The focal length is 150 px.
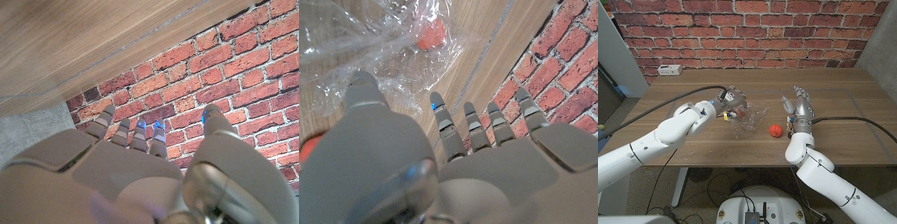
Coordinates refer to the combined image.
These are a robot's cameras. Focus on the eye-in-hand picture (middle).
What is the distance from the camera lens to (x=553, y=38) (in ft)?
1.547

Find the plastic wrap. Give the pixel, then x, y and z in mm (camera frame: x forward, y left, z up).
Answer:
(331,34), at (168, 114, 71)

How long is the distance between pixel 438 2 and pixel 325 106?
194 mm

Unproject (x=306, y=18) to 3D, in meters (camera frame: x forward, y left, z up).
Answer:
(0.149, 0.121, 0.075)

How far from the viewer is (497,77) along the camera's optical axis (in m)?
0.545

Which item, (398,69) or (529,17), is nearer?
(398,69)

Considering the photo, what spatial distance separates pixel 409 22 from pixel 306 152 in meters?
0.207

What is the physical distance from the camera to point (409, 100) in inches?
12.45

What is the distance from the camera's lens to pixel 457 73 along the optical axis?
362 mm

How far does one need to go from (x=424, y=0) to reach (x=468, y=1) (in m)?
0.081

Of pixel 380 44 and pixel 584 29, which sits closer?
pixel 380 44

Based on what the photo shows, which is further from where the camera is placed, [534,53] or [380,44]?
[534,53]

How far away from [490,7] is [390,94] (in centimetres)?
23.3

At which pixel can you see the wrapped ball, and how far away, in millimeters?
(432, 34), 241 millimeters

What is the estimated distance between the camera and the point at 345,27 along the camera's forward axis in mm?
170

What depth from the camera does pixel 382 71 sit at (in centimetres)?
23.3

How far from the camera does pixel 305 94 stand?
192 millimetres

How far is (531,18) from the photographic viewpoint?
0.404 m

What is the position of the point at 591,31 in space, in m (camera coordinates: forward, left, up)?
(0.404, -0.419, 0.218)
